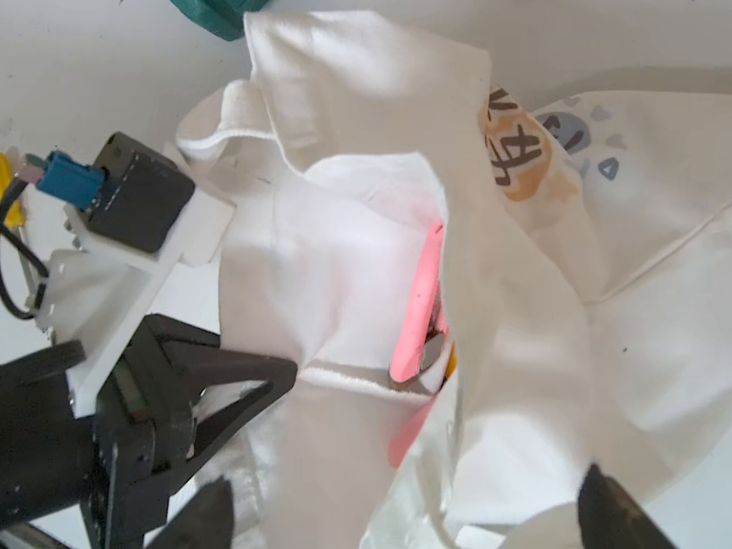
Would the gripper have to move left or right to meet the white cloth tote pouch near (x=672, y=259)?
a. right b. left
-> a. right
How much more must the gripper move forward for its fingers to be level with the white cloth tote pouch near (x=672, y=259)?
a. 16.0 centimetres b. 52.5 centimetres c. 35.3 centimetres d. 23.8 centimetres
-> a. 16.0 centimetres
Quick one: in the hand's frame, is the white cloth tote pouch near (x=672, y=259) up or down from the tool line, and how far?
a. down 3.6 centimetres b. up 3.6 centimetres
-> a. down 3.6 centimetres
